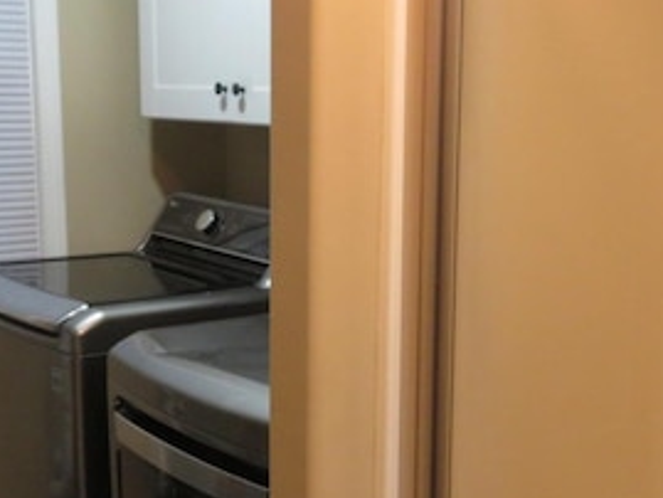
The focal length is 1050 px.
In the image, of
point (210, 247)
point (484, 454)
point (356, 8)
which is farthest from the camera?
point (210, 247)

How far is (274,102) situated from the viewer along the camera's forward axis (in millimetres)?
1345

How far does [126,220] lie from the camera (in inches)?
124

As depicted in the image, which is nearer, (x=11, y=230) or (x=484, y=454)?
(x=484, y=454)

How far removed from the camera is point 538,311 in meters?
1.61

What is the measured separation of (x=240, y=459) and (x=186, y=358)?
1.02 ft

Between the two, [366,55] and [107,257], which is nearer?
[366,55]

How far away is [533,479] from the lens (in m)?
1.62

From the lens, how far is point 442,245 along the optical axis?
53.4 inches

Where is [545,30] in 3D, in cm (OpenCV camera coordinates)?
(32, -32, 156)

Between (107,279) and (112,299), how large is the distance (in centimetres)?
28

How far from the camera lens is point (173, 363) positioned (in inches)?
78.9

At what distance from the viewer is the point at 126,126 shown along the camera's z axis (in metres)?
3.11

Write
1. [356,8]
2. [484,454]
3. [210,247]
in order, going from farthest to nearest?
[210,247]
[484,454]
[356,8]

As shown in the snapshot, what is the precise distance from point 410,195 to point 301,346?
0.24 meters

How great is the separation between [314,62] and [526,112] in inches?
16.8

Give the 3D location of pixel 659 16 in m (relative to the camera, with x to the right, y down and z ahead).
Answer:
(0.54, -0.38, 1.71)

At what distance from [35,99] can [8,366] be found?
812 millimetres

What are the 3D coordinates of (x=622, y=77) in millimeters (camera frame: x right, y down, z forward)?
(467, -273, 1675)

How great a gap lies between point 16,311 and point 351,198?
1.34 m

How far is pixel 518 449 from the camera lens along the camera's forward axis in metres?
1.59

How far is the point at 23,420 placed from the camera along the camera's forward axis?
245 centimetres

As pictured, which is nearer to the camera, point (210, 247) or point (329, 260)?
point (329, 260)
